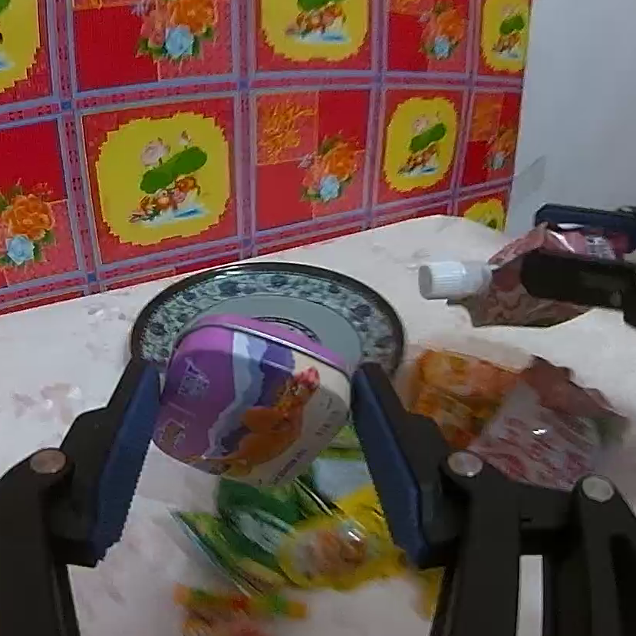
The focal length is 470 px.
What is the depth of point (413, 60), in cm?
44.8
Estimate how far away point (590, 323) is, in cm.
30.0
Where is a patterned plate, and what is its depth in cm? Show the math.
Pixel: (328, 306)
Edges: (142, 311), (399, 320)
Size in the image = √((399 − 142)² + (320 − 311)²) = 257 px
Actual size ≈ 17.8 cm
Distance = focal length × actual size ÷ size in the image = 470 × 17.8 ÷ 257 = 32.6 cm
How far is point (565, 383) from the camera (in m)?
0.19
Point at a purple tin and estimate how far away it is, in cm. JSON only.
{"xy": [255, 399], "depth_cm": 10.9}
